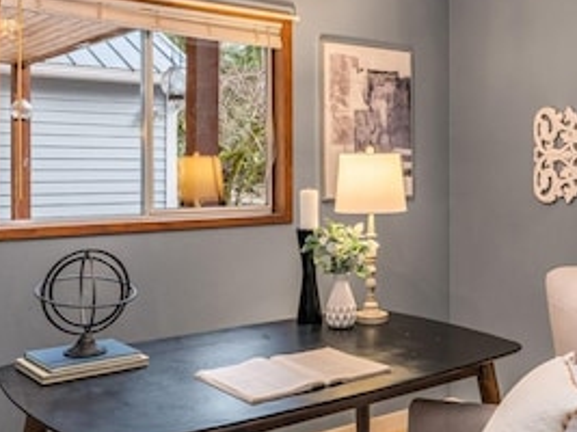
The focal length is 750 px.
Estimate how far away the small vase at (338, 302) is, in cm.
280.1
